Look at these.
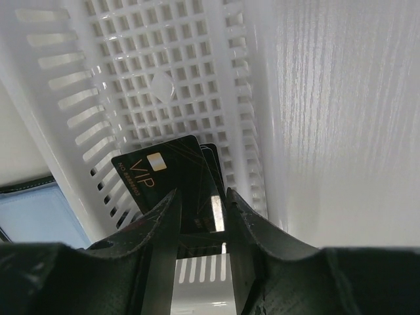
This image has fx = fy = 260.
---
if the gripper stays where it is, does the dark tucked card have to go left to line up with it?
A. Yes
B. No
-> B. No
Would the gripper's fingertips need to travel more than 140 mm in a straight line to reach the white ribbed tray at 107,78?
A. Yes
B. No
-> B. No
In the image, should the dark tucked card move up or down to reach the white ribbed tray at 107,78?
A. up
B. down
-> A. up
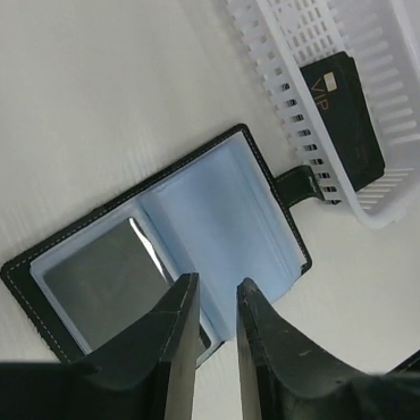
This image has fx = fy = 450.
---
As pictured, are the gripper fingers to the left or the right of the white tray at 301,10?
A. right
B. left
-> B. left
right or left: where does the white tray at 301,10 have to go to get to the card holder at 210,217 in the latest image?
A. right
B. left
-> B. left
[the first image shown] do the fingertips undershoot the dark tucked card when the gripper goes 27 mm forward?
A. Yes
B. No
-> B. No
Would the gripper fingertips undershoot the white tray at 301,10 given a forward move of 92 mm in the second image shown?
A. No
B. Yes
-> B. Yes
